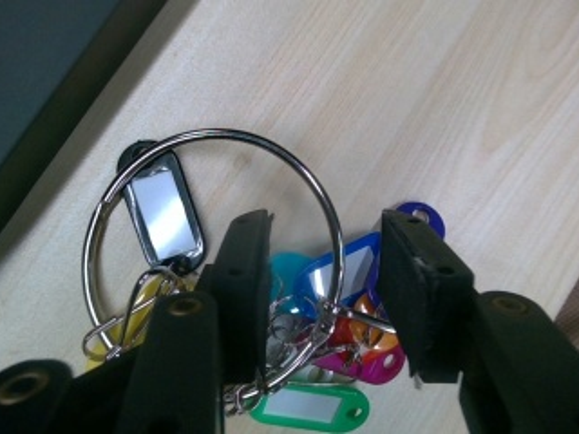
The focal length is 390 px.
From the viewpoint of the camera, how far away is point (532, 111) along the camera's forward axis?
0.164m

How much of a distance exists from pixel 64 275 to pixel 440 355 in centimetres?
11.8

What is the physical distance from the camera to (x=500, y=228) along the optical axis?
16.4 centimetres

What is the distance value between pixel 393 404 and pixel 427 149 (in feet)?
0.339

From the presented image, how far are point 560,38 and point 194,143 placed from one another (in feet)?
0.518

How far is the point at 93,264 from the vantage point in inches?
5.13

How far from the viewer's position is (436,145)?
0.509ft

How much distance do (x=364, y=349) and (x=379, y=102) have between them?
0.093m

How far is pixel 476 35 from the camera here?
156mm

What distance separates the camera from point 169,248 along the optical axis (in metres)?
0.133

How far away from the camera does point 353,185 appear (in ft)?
0.489

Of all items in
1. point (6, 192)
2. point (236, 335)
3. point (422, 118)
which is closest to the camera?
point (236, 335)

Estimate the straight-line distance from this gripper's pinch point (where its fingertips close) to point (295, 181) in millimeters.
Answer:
38

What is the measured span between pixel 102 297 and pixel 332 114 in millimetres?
104

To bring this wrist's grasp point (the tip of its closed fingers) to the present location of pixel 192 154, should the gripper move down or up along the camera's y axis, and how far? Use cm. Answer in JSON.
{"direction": "up", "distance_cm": 2.8}

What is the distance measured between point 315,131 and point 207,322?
9.7 cm

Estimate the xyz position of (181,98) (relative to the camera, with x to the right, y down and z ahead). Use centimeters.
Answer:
(-3.7, -4.1, 13.4)

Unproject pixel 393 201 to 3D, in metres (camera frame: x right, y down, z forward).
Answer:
(0.040, -0.006, 0.153)

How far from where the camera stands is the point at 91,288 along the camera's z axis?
0.130 meters

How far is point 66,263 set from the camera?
0.130 meters

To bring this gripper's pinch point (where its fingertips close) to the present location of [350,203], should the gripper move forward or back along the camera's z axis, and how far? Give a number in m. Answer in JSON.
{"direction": "forward", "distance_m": 0.036}

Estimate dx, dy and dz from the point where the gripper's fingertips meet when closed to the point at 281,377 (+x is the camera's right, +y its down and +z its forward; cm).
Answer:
(-1.2, 4.4, 1.1)

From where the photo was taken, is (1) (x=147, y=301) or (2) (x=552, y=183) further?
(2) (x=552, y=183)

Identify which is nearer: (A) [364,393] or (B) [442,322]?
(B) [442,322]

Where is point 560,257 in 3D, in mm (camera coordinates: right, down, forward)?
(118, 18, 171)

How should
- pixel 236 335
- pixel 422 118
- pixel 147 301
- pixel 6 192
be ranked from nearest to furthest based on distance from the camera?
pixel 236 335, pixel 6 192, pixel 147 301, pixel 422 118
